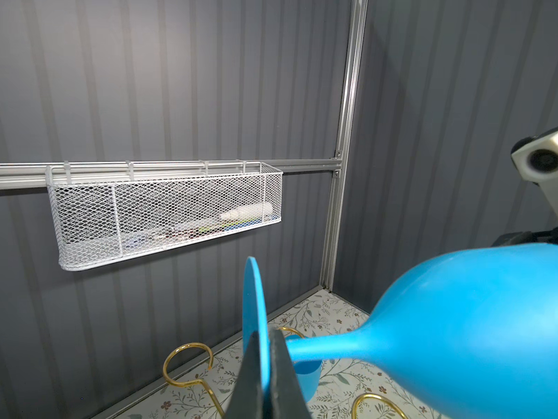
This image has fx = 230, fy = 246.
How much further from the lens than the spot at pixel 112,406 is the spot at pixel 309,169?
27.9 cm
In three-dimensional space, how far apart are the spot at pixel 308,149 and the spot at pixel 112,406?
76.7 cm
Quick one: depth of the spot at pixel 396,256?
77.4 cm
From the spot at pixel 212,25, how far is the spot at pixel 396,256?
76.4 cm
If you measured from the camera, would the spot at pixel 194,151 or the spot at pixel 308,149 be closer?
the spot at pixel 194,151
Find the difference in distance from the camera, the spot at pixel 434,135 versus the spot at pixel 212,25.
19.8 cm
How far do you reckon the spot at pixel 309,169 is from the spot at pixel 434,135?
34.1 cm
